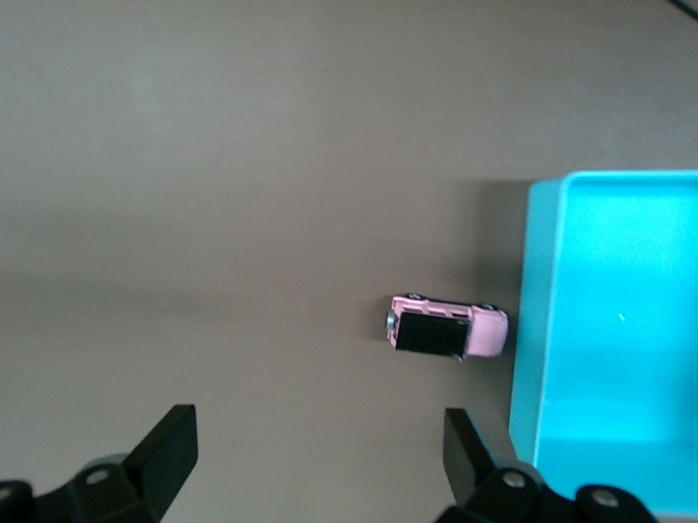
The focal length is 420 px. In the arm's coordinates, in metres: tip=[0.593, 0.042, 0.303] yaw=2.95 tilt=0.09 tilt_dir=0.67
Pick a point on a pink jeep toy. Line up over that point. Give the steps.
Pink jeep toy: pixel (428, 326)
Going straight down, the gripper lands at: (355, 267)
Offset right in the image ~ 0.073 m
Offset up in the image ~ -0.053 m
Image right, in the arm's axes = (cos(yaw), sin(yaw)) = (cos(2.95), sin(2.95)) = (-0.982, 0.190)
Image up, in the arm's axes = (-sin(yaw), cos(yaw)) = (-0.190, -0.982)
Move = offset right * image right + offset up * image up = 0.073 * (-0.982, 0.190) + (-0.053) * (-0.190, -0.982) = (-0.062, 0.066) m
Goal = tip + move = (0.593, 0.042) + (-0.062, 0.066) = (0.531, 0.108) m
Length of the move = sqrt((-0.062)**2 + 0.066**2) = 0.091 m
Lined up before moving (within 0.02 m)? 0.091 >= 0.02, so no
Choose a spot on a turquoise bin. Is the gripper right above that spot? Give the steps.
Turquoise bin: pixel (604, 397)
Going straight down, the gripper lands at: (355, 267)
Offset right in the image ~ 0.280 m
Offset up in the image ~ -0.151 m
Image right, in the arm's axes = (cos(yaw), sin(yaw)) = (cos(2.95), sin(2.95)) = (-0.982, 0.190)
Image up, in the arm's axes = (-sin(yaw), cos(yaw)) = (-0.190, -0.982)
Move = offset right * image right + offset up * image up = 0.280 * (-0.982, 0.190) + (-0.151) * (-0.190, -0.982) = (-0.246, 0.201) m
Goal = tip + move = (0.593, 0.042) + (-0.246, 0.201) = (0.347, 0.243) m
Length of the move = sqrt((-0.246)**2 + 0.201**2) = 0.318 m
Lined up (within 0.02 m)? 0.318 >= 0.02, so no
